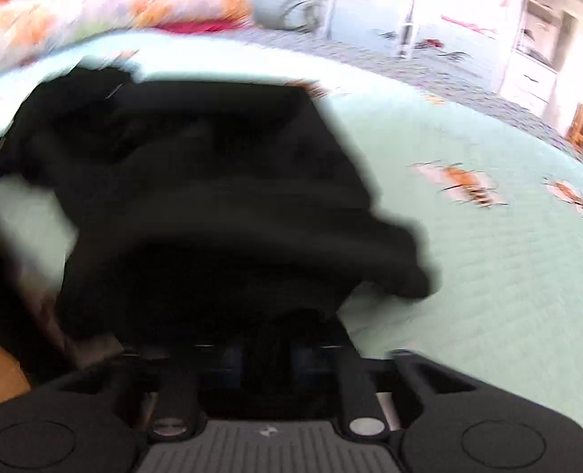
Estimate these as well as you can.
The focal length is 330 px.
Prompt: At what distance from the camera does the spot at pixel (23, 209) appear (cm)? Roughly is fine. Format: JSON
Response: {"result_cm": 22}

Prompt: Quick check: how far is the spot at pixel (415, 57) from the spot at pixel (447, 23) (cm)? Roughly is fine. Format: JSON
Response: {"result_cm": 38}

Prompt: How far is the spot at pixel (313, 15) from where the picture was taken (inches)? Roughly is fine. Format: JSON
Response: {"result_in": 87}

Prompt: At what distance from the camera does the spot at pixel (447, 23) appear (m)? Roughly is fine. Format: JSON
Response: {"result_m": 1.81}

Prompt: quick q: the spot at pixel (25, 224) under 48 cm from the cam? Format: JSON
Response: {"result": true}

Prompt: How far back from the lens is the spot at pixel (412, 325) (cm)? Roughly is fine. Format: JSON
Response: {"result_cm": 20}

